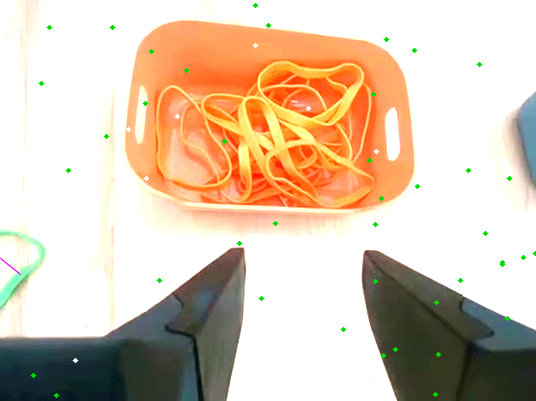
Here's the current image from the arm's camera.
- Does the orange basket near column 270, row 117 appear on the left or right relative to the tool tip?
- left
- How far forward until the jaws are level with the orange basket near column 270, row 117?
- 12 centimeters
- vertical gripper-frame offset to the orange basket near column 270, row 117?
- 3 centimeters up
